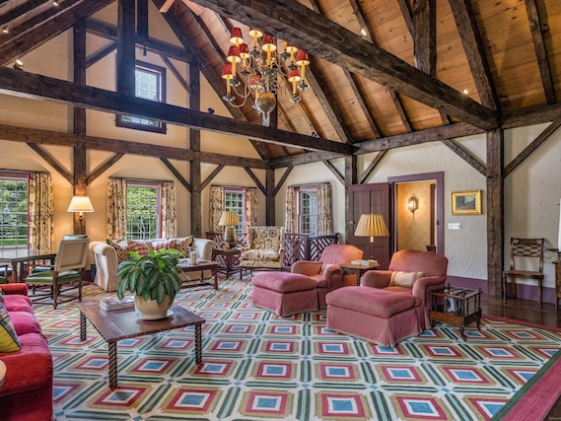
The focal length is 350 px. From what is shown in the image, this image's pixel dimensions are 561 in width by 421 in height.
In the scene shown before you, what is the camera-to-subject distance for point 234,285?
6.55 m

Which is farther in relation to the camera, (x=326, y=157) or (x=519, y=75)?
(x=326, y=157)

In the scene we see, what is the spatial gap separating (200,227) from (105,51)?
426 centimetres

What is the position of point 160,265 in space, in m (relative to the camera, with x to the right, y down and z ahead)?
(-1.06, 0.48, 3.04)

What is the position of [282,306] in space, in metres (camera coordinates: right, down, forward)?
(0.02, 1.24, 4.53)

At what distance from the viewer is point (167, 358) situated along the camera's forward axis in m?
3.22

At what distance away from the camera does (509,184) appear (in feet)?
19.3

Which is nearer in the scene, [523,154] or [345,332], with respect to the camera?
[345,332]

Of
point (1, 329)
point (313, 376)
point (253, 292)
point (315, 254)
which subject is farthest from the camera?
point (315, 254)

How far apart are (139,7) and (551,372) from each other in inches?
338

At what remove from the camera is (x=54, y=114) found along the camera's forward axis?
6.48 m

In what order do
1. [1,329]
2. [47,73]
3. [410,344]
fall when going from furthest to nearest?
[47,73] → [410,344] → [1,329]

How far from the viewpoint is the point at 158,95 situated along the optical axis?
789cm

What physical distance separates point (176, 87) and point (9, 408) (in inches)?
297

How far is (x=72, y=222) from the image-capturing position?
6740 millimetres

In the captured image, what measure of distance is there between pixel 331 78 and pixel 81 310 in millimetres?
5821

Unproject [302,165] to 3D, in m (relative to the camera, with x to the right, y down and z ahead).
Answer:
(0.57, -1.21, 9.35)

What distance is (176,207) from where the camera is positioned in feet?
26.9

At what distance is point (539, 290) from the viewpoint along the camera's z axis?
5232 mm

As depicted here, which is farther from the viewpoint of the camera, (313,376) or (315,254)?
(315,254)

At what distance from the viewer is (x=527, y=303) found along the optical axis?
5.42 m

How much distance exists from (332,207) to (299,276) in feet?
13.4

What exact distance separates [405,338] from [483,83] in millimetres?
4086
